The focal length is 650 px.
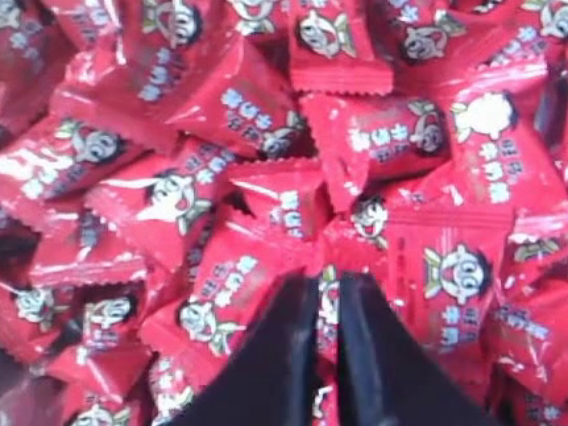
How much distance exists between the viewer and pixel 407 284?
0.360ft

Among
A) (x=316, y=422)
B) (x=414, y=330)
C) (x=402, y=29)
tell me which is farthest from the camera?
(x=316, y=422)

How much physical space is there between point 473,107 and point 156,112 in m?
0.077

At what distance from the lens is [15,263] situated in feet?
0.615

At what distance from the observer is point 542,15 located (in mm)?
145

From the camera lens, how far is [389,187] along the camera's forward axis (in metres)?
0.167

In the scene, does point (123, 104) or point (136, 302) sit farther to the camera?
point (136, 302)

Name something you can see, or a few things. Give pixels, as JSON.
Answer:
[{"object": "red candy", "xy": [328, 311]}]

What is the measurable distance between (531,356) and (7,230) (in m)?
0.135

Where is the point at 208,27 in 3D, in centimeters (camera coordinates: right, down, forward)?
(-1.8, -4.4, 15.4)

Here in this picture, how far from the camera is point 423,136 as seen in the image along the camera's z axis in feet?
0.518

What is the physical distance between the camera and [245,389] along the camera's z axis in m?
0.083

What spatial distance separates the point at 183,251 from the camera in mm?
167

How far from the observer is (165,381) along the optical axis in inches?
3.30

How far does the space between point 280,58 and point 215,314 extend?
0.214 feet

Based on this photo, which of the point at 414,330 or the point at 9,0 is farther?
the point at 9,0

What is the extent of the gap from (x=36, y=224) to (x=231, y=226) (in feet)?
0.158

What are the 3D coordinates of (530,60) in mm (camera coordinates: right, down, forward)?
(60, -37, 152)
